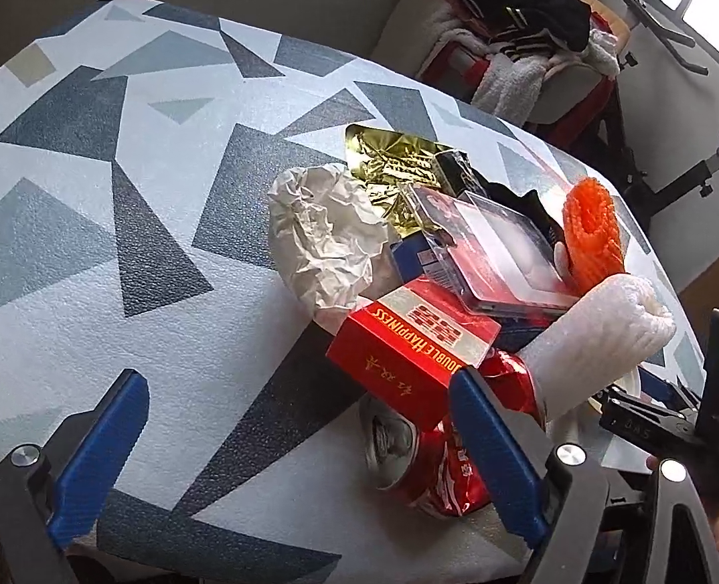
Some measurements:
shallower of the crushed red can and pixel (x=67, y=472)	pixel (x=67, y=472)
